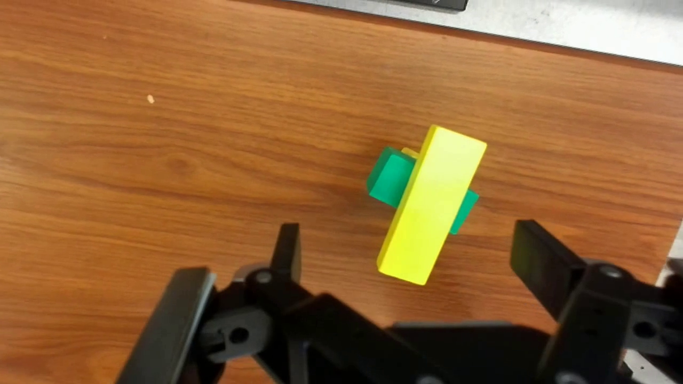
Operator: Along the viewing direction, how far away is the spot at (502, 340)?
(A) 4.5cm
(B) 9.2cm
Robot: B
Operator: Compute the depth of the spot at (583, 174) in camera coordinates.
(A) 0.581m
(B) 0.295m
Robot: B
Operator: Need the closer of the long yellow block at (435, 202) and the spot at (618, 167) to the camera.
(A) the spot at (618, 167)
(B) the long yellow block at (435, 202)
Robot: B
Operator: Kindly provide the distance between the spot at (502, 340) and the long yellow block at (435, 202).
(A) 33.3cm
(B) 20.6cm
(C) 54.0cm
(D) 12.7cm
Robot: D
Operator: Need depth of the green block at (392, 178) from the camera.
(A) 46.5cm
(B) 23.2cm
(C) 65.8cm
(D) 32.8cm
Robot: B
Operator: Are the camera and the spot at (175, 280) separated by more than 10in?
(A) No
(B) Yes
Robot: A
